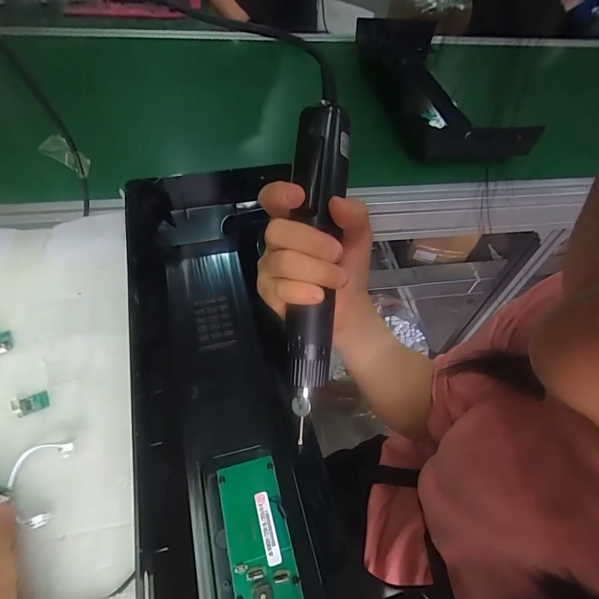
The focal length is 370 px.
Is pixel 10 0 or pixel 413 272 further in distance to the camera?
pixel 413 272

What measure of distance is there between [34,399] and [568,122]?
1.700 meters

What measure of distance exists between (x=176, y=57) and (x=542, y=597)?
1.161 metres

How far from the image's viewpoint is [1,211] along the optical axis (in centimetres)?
49.5

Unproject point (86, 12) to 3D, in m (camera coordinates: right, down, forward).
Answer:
(-0.543, -0.731, 0.936)

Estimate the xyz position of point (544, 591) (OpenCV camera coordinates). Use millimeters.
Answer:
(126, 150, 189)

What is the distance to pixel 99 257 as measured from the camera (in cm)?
44.1

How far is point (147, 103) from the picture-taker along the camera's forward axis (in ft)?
3.518

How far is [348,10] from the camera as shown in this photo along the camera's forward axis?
4.679ft

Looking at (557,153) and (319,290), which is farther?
(557,153)

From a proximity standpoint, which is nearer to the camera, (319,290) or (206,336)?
(319,290)

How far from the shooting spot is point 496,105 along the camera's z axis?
118.9 cm

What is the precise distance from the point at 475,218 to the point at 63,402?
2.066ft

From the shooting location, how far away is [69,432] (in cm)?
31.9

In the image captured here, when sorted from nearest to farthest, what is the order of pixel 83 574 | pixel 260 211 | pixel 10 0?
1. pixel 83 574
2. pixel 260 211
3. pixel 10 0

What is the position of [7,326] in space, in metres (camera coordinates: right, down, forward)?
(-0.303, 0.028, 0.380)

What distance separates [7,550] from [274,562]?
18.9 cm

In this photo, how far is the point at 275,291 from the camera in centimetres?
25.1

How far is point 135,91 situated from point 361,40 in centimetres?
63.1

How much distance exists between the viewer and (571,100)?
126.6cm

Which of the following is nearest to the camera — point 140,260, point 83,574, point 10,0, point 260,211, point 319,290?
point 319,290

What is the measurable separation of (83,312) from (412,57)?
0.963 metres

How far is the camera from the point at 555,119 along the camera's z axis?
1289 millimetres
